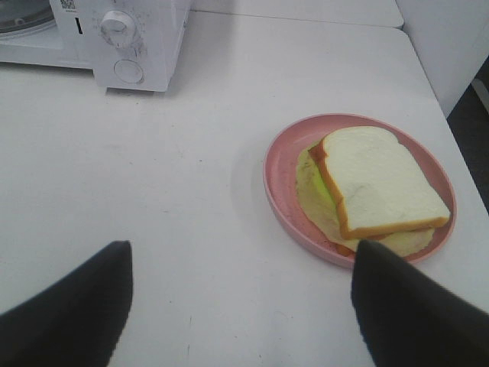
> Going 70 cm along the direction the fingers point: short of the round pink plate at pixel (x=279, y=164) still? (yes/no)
No
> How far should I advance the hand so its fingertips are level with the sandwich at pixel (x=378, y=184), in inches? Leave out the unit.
10.0
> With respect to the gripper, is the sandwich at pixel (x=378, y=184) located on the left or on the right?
right
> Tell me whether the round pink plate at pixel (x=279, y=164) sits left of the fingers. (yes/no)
No
